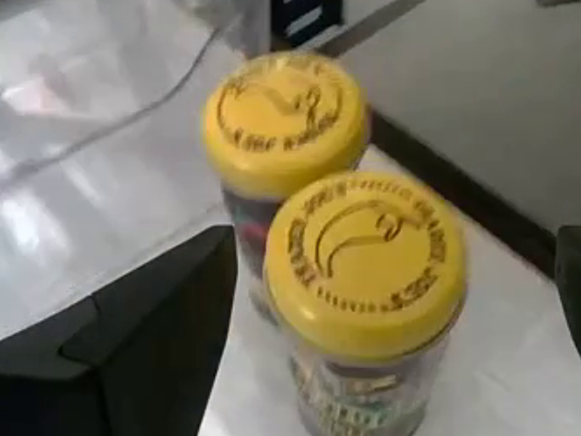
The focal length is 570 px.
how much do i slide the jaws over and up or down so they're lined up on the yellow jar @ (364, 256)
I need it in m. Left: 0.007 m / down: 0.011 m
In gripper-forward terms, how far away is the yellow jar @ (364, 256) from the tips? I need it in m. Approximately 0.018 m
From the fingertips, how far forward (along the gripper axis) is the yellow-lidded spice jar @ (286, 114)? I need it in m. Approximately 0.072 m
Left of the end effector or right of it, where's the yellow-lidded spice jar @ (286, 114)? Left
Determine the vertical component, in the gripper camera image, of the yellow-lidded spice jar @ (286, 114)'s offset from the gripper's pointing line. I need it in m. Up: 0.007 m
